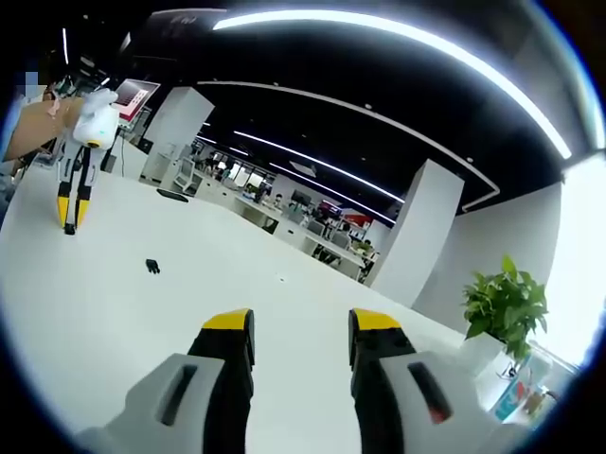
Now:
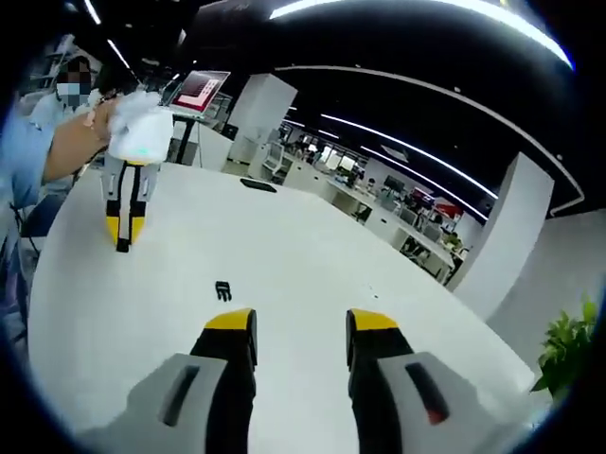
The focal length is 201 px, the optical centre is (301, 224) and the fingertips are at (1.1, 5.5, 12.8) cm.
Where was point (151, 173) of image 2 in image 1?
[97, 163]
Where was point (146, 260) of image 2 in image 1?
[86, 245]
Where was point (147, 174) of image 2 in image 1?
[94, 163]
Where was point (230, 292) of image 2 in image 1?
[158, 267]
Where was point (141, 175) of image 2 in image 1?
[90, 162]
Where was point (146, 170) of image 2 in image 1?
[95, 158]
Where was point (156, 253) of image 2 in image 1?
[94, 241]
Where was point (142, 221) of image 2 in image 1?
[86, 206]
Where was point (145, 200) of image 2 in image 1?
[91, 185]
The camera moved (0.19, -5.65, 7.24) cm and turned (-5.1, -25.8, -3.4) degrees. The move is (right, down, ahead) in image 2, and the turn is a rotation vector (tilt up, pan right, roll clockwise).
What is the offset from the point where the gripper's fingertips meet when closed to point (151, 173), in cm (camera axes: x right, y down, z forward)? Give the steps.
Match in image 1: (97, 163)
Lens distortion: too large to triangulate
Depth by eye: about 19.6 cm
Right of the camera: about -19.0 cm
Down from the camera: about -6.5 cm
From the fingertips = (right, down, depth) - fingertips = (-19.0, -6.5, 19.6) - (1.1, 5.5, 12.8) = (-20.1, -12.0, 6.8) cm
Between the fingers? no
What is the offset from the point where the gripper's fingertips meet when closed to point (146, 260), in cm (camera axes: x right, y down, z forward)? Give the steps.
Match in image 1: (86, 245)
Lens distortion: too large to triangulate
Depth by eye: about 20.7 cm
Right of the camera: about -20.9 cm
Down from the camera: about 4.8 cm
From the fingertips = (right, down, depth) - fingertips = (-20.9, 4.8, 20.7) - (1.1, 5.5, 12.8) = (-22.0, -0.7, 7.9) cm
Between the fingers? no
